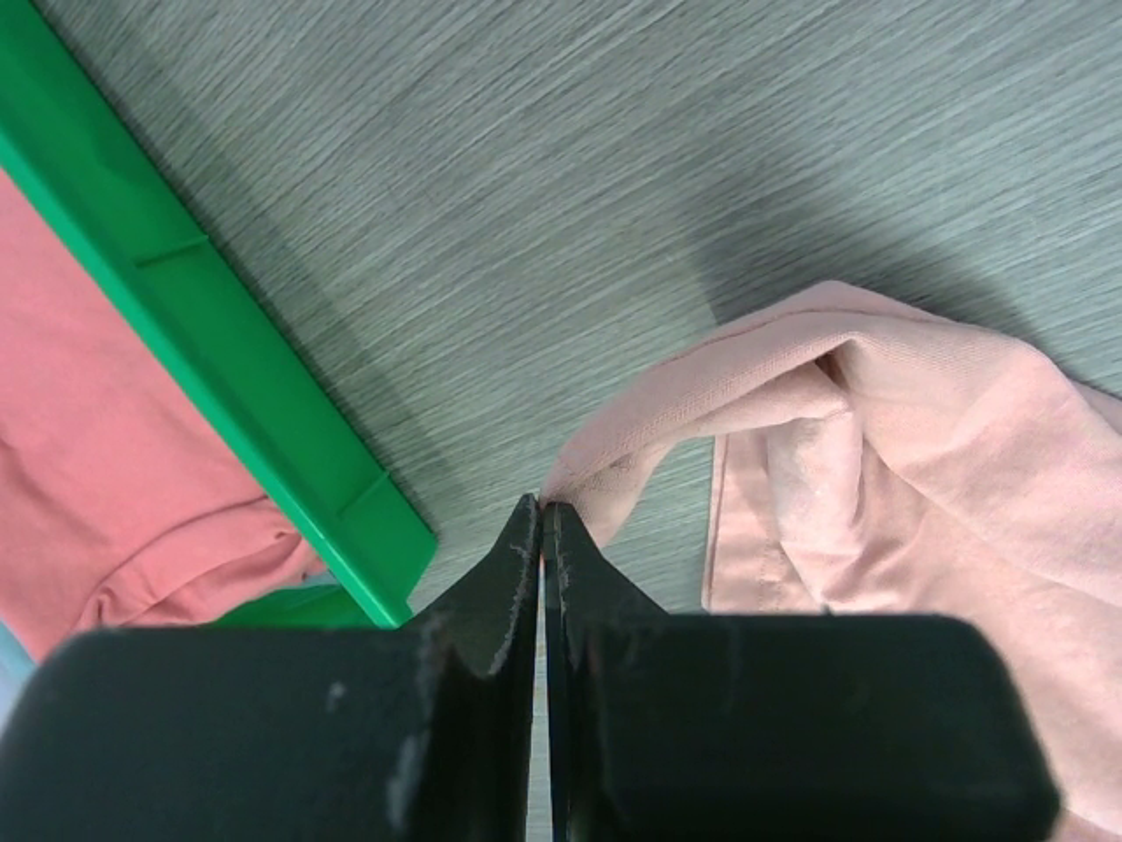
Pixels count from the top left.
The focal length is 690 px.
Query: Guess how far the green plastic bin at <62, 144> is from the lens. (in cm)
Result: 24.6
